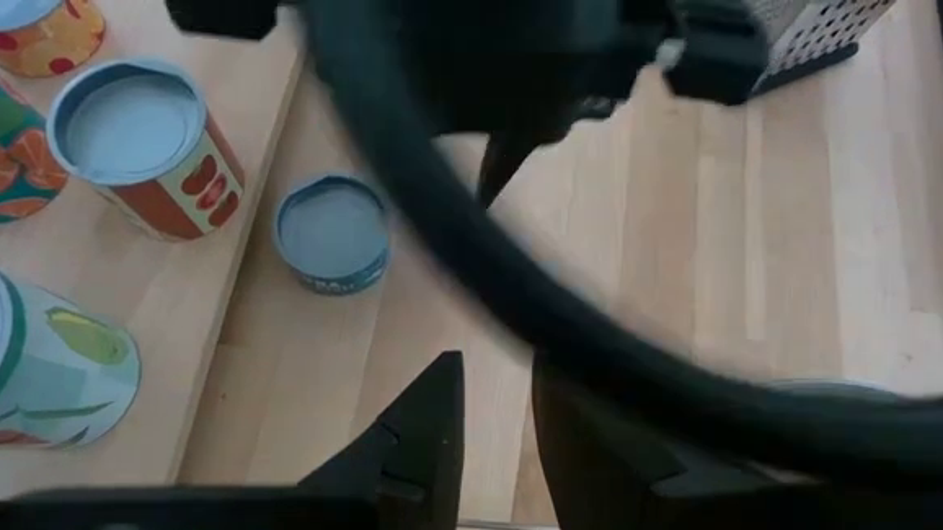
Q1. A point further along the ray from the box grater at x=814, y=26 past the small teal can at x=332, y=219 lies on which side of the small teal can at x=332, y=219, right or left? Answer in JSON.
A1. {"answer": "left"}

Q2. Setting something down next to the small teal can at x=332, y=219 but not between the small teal can at x=332, y=219 and the box grater at x=814, y=26, which side of the small teal can at x=332, y=219 should it go, left or right? Answer in JSON.
A2. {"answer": "left"}

